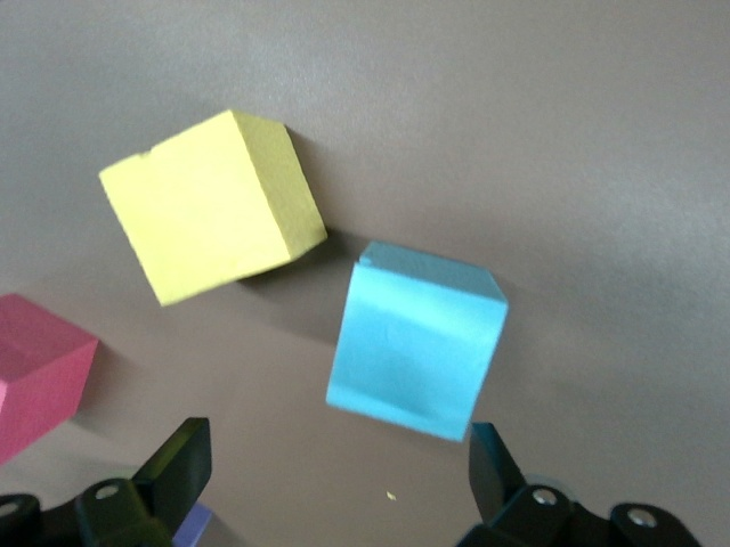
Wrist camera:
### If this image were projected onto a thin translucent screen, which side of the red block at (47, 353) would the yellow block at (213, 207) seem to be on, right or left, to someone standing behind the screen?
left

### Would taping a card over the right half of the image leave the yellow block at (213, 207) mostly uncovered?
yes

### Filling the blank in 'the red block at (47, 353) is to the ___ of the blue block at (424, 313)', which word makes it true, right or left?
left

